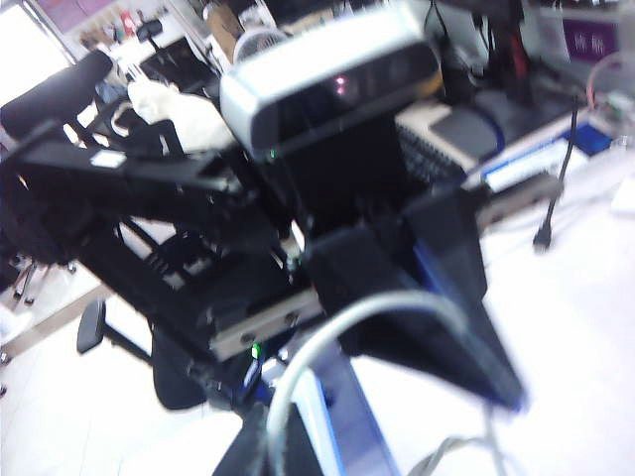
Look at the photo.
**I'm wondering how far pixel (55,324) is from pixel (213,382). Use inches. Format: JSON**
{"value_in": 123.4}

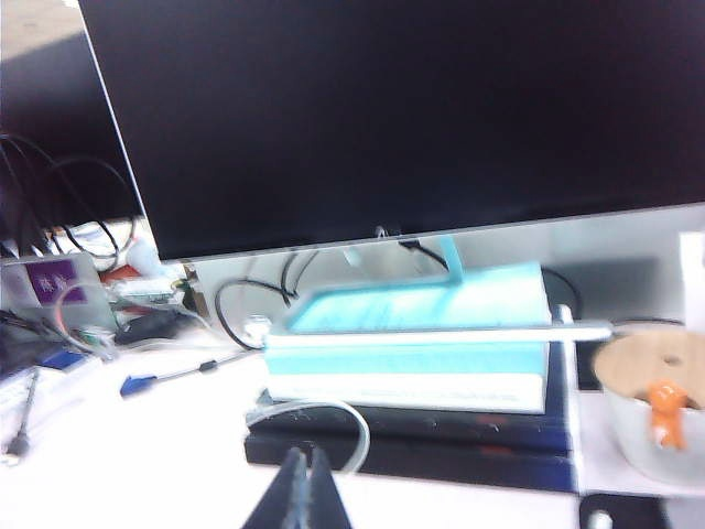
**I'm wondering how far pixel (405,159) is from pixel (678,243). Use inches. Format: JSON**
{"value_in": 13.1}

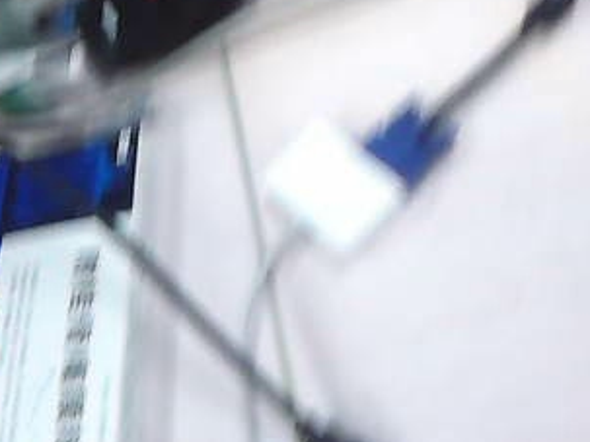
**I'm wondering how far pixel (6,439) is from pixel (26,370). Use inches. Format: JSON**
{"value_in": 1.2}

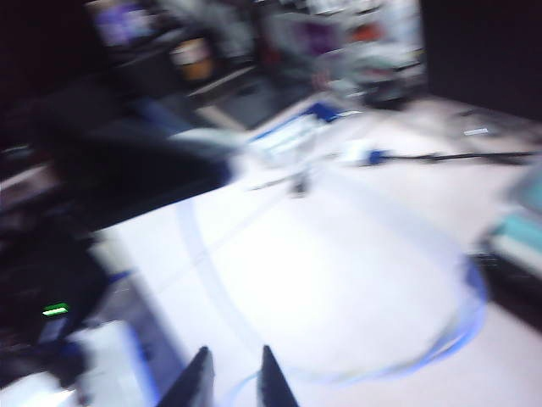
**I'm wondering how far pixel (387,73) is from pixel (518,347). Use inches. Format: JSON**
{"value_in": 22.2}

